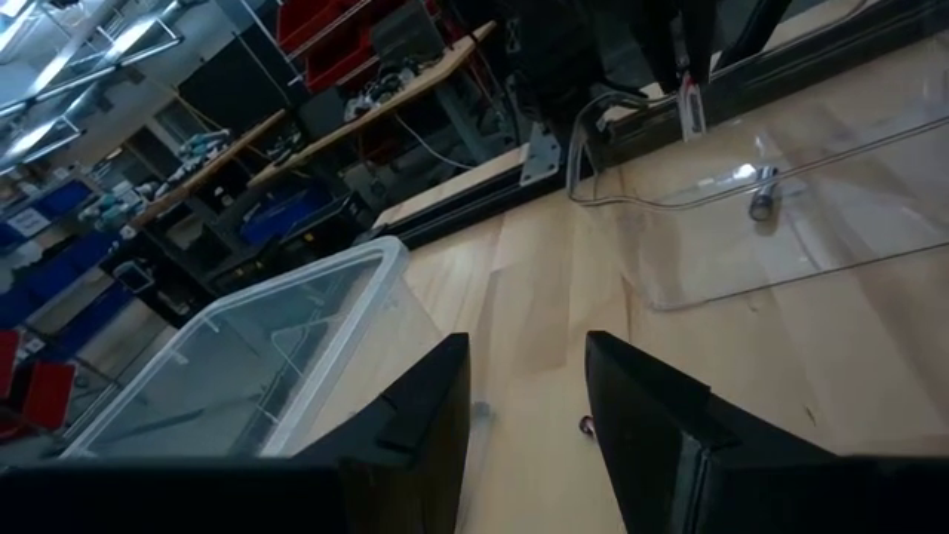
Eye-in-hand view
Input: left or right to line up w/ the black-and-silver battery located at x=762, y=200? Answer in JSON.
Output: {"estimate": "right"}
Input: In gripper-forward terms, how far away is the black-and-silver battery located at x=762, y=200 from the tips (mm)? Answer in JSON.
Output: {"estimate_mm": 265}
